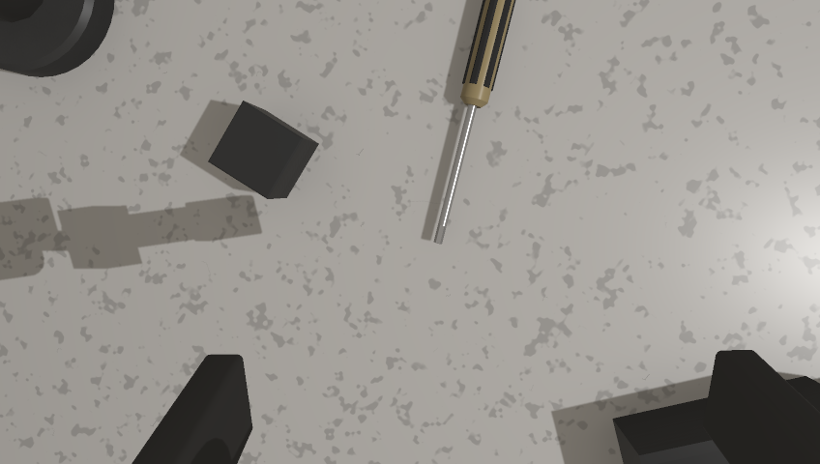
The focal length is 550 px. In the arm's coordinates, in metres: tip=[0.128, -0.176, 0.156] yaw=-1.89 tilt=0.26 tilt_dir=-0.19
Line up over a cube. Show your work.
Cube: at (263, 152)
Going straight down, the gripper lands at: (456, 264)
Offset right in the picture ≈ -0.096 m
Offset up in the picture ≈ 0.063 m
Picture right, in the arm's axes = (cos(yaw), sin(yaw)) = (cos(-1.89), sin(-1.89)) = (-0.314, -0.949)
Picture up, in the arm's axes = (-sin(yaw), cos(yaw)) = (0.949, -0.314)
Move = offset right * picture right + offset up * picture up = -0.096 * (-0.314, -0.949) + 0.063 * (0.949, -0.314) = (0.090, 0.071) m
Target = tip + move = (0.128, -0.176) + (0.090, 0.071) = (0.218, -0.105) m
Length of the move = sqrt(0.090^2 + 0.071^2) = 0.115 m
Lined up to begin with (within 0.02 m)? 0.115 >= 0.02, so no
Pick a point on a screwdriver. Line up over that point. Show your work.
Screwdriver: at (478, 84)
Going straight down, the gripper lands at: (456, 264)
Offset right in the picture ≈ 0.012 m
Offset up in the picture ≈ 0.095 m
Picture right, in the arm's axes = (cos(yaw), sin(yaw)) = (cos(-1.89), sin(-1.89)) = (-0.314, -0.949)
Picture up, in the arm's axes = (-sin(yaw), cos(yaw)) = (0.949, -0.314)
Move = offset right * picture right + offset up * picture up = 0.012 * (-0.314, -0.949) + 0.095 * (0.949, -0.314) = (0.086, -0.041) m
Target = tip + move = (0.128, -0.176) + (0.086, -0.041) = (0.214, -0.217) m
Length of the move = sqrt(0.086^2 + (-0.041)^2) = 0.095 m
Lined up to begin with (within 0.02 m)? 0.095 >= 0.02, so no
